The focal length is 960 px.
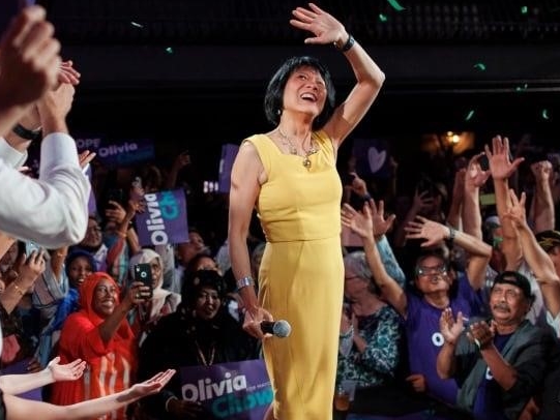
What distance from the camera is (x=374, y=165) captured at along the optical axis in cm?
889

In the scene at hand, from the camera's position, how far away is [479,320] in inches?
194

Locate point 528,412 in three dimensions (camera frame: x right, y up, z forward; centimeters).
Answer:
(121, -98, 470)

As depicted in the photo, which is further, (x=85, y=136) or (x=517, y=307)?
(x=85, y=136)

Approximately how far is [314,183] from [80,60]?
5.14 meters

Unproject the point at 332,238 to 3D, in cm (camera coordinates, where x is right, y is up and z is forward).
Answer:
(19, -10, 354)

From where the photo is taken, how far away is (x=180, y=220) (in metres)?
6.50

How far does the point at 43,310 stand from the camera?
18.4 ft

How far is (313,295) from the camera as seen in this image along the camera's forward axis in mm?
3435

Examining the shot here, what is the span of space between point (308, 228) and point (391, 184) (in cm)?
562

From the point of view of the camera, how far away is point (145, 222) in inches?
255

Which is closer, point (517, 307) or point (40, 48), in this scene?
point (40, 48)

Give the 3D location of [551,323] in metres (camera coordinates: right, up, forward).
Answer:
(1.50, -0.63, 5.35)

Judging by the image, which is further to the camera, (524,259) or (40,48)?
(524,259)

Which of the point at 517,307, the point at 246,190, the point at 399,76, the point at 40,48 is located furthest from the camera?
the point at 399,76

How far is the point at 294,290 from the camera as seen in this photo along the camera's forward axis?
3.43 m

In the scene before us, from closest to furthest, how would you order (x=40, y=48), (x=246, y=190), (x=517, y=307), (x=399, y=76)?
1. (x=40, y=48)
2. (x=246, y=190)
3. (x=517, y=307)
4. (x=399, y=76)

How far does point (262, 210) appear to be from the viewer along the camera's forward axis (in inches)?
137

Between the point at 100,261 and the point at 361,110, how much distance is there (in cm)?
335

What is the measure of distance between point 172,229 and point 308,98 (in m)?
3.06

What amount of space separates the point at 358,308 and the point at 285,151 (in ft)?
9.09

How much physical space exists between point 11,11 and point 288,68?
2120 mm

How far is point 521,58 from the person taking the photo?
9607 mm
